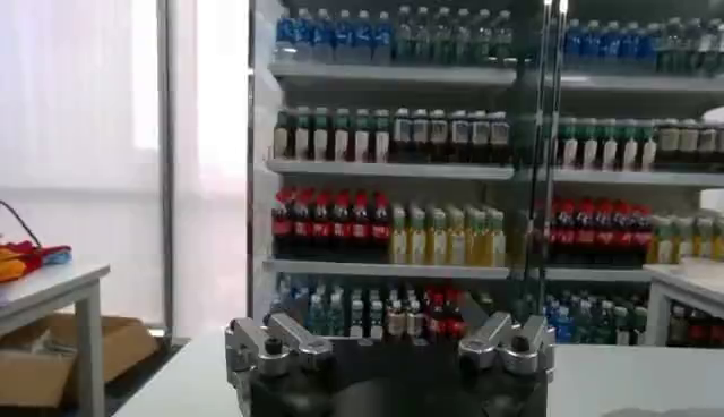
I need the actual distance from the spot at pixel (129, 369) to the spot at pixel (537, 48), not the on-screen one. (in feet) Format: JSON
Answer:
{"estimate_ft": 7.4}
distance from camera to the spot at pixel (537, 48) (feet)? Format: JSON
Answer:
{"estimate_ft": 4.0}
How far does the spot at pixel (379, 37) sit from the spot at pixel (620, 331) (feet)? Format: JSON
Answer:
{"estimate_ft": 4.6}
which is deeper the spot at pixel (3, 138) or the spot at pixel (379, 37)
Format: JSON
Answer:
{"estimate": "spot at pixel (3, 138)"}
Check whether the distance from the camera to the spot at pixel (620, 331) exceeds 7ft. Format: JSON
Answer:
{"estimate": false}
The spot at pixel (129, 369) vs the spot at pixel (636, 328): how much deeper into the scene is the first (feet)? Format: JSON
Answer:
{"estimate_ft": 1.5}
